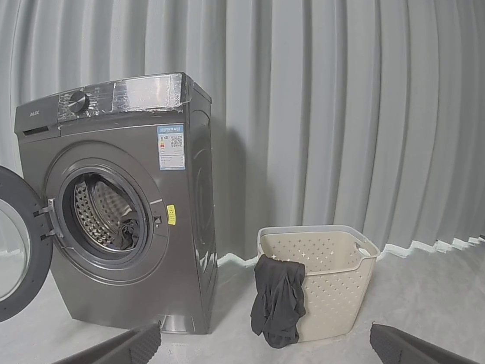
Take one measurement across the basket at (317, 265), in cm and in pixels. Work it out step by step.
Actual size ~ 43.2 cm
Opposite edges: (316, 225), (321, 339)
Apparent size = sqrt((321 - 316)**2 + (339 - 225)**2) = 114 px
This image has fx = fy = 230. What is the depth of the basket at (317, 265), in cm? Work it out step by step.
Depth = focal length * actual size / apparent size = 230 * 43.2 / 114 = 87.2 cm
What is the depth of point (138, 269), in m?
0.646
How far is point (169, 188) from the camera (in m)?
0.565
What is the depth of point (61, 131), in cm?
48.2
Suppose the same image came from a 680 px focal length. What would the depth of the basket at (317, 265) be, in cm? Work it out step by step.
Depth = focal length * actual size / apparent size = 680 * 43.2 / 114 = 257.7 cm
